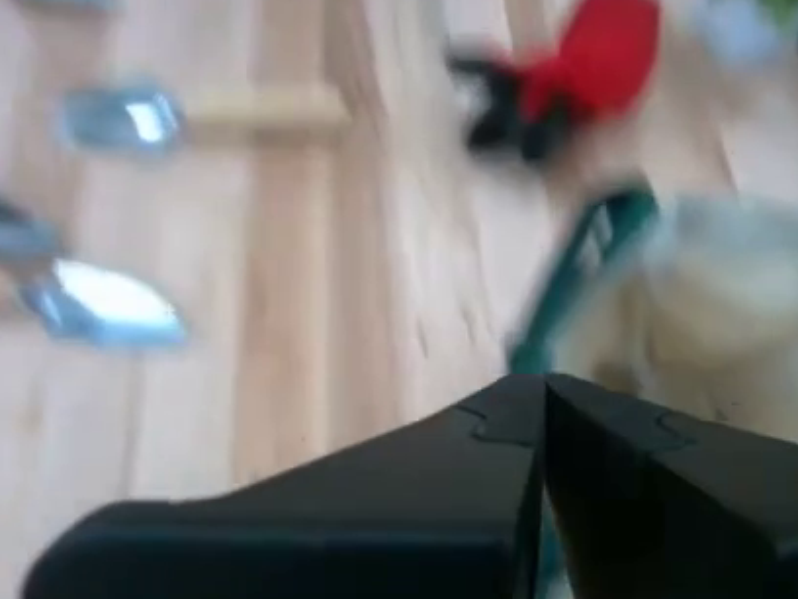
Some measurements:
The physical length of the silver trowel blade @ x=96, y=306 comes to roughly 3.2in.
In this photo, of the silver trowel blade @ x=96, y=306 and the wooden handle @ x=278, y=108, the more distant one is the wooden handle.
